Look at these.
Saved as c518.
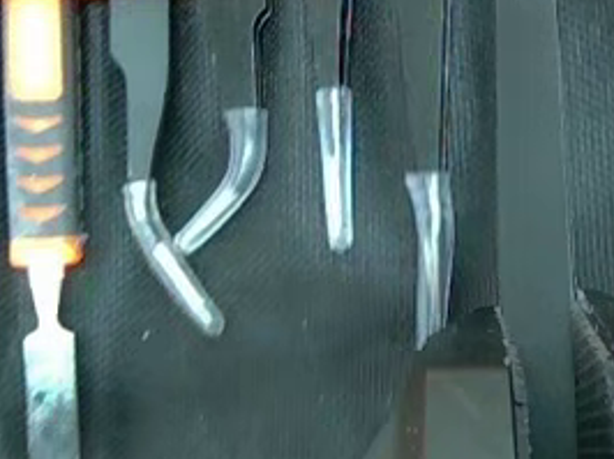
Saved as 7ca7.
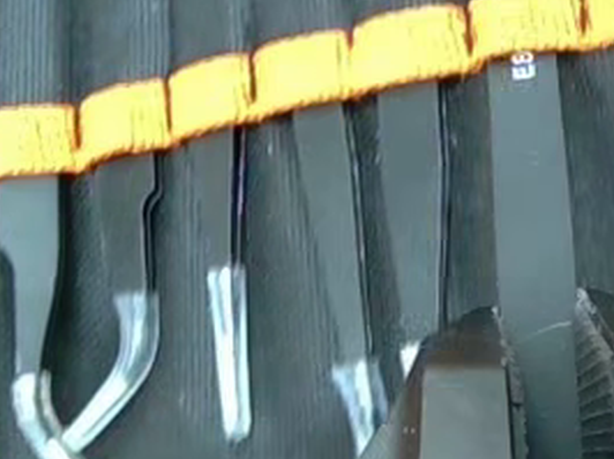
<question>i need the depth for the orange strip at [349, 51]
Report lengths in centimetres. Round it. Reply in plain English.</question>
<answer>That's 13 centimetres.</answer>
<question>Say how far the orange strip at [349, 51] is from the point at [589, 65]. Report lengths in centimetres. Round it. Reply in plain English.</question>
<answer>Straight line: 3 centimetres.</answer>
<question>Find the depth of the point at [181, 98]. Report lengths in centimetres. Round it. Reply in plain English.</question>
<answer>14 centimetres or so.</answer>
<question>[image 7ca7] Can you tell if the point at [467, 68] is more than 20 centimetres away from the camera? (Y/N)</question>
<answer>N.</answer>
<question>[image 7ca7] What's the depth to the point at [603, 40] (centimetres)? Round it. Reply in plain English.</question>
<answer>Roughly 11 centimetres from the viewpoint.</answer>
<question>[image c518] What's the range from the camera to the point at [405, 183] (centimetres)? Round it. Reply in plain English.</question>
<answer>Approximately 13 centimetres.</answer>
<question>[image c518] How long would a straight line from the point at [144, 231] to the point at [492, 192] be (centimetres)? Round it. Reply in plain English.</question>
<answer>It comes to 6 centimetres.</answer>
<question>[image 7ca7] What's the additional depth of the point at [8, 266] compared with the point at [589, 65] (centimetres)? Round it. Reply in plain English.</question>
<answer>Estimated 3 centimetres.</answer>
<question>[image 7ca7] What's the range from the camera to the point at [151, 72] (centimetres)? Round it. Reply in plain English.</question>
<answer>14 centimetres, roughly.</answer>
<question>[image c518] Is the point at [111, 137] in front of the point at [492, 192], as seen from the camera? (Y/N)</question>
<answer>N.</answer>
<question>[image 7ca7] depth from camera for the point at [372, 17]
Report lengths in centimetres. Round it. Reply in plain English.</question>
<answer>Estimated at 13 centimetres.</answer>
